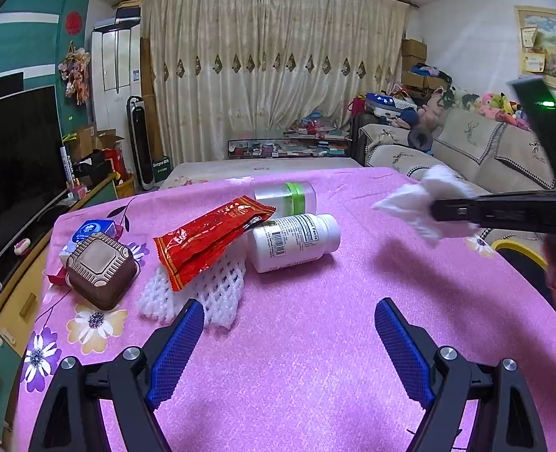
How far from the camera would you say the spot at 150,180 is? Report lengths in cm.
217.5 centimeters from the camera.
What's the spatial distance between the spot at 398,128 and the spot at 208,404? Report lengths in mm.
Around 2351 millimeters, point to point.
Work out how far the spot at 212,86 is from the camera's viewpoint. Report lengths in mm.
2306 millimeters or so.
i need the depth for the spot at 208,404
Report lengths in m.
Its depth is about 0.124 meters.
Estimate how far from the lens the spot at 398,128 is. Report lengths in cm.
About 191.6 centimeters from the camera.
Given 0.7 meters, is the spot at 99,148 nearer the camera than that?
No
